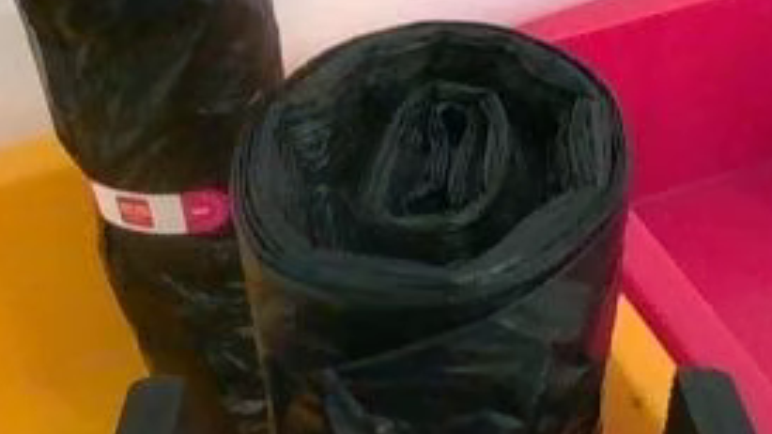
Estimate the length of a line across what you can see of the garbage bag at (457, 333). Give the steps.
Actual span ≈ 3.6 cm
Edge pixels: (257, 333), (609, 333)
Span in the image = 609 − 257 = 352 px
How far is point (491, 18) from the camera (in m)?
0.311
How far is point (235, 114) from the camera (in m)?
0.215
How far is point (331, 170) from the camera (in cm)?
11.7
